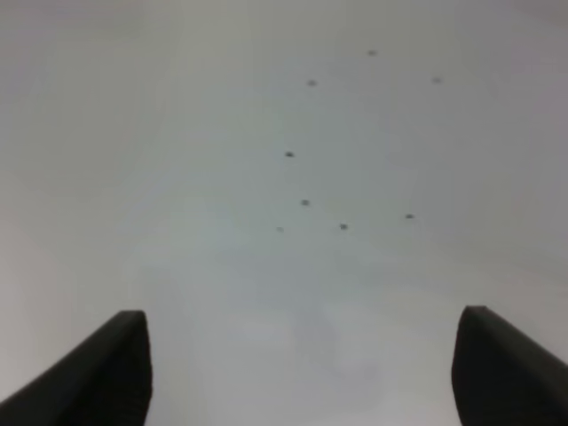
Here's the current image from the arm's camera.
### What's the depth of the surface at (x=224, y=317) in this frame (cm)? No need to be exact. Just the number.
26

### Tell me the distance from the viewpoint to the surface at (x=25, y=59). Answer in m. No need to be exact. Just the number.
0.24

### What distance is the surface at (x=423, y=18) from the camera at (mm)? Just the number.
226

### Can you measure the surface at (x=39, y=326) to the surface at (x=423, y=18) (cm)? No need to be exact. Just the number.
23

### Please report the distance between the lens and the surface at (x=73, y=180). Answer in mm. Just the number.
250

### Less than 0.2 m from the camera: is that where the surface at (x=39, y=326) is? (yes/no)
no

